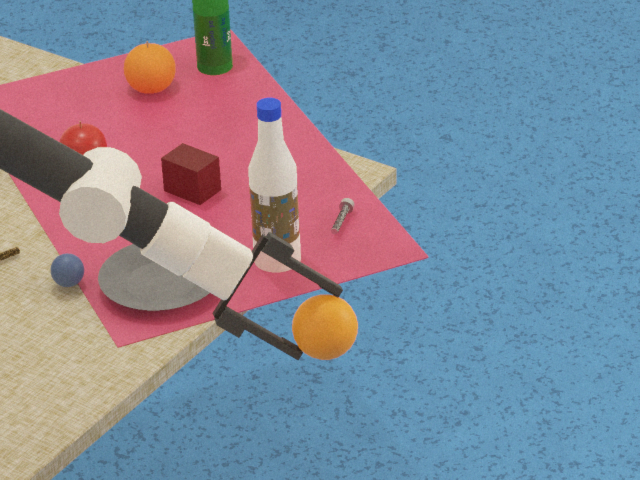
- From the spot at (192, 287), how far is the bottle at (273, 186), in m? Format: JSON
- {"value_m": 0.17}
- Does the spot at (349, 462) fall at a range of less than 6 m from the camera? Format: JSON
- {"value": true}
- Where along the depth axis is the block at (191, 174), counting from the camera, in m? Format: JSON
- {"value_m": 2.98}
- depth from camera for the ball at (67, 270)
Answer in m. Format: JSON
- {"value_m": 2.83}
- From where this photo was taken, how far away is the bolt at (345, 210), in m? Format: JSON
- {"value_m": 2.96}
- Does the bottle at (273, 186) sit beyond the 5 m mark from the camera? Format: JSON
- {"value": false}
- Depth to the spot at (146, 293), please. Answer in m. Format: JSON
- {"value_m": 2.83}
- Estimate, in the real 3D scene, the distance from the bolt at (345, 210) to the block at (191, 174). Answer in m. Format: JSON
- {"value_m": 0.21}
